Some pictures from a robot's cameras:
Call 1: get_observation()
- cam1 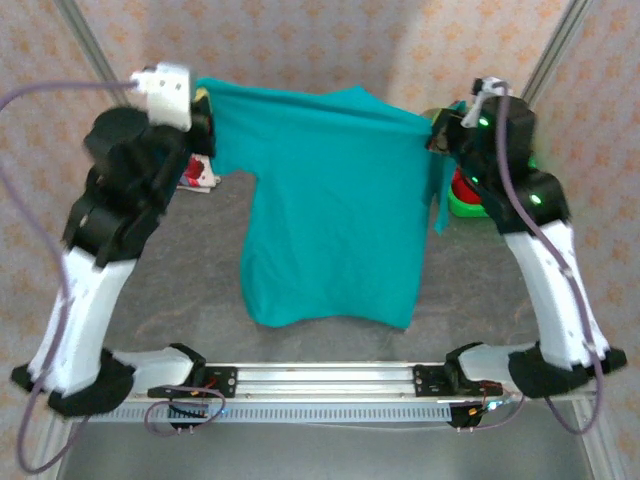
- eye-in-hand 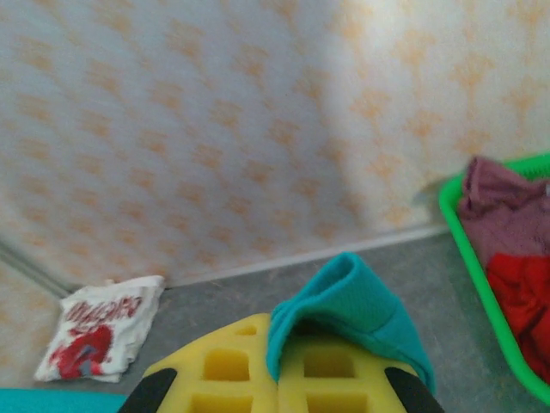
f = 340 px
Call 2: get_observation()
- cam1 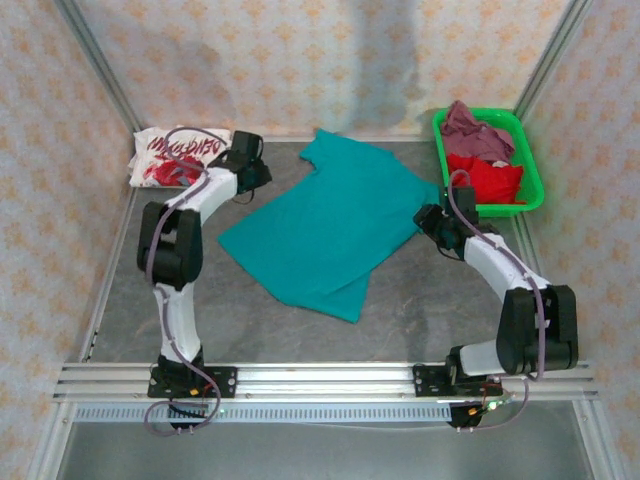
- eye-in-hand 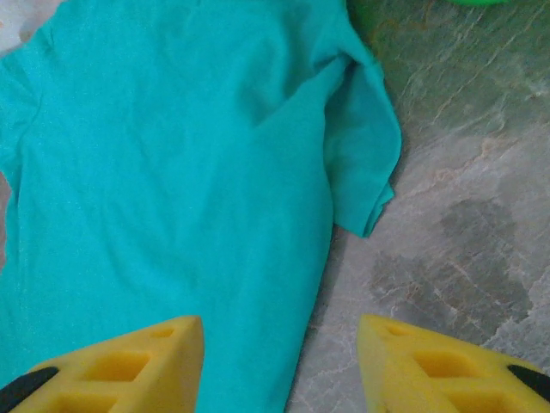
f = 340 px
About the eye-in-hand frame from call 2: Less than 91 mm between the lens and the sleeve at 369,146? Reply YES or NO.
NO
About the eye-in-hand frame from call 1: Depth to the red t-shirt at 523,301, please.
417 mm.
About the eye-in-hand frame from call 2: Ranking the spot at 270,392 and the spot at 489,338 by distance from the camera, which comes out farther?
The spot at 270,392 is more distant.
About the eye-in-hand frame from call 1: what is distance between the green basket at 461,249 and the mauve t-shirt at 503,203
roughly 157 mm
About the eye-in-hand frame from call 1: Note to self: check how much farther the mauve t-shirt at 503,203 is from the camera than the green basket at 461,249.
It's 81 mm farther away.
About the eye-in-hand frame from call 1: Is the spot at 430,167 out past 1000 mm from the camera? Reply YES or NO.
NO
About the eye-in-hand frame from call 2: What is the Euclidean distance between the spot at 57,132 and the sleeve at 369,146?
It comes to 302 mm.
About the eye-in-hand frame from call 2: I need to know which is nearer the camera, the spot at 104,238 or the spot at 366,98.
The spot at 366,98 is the nearer one.
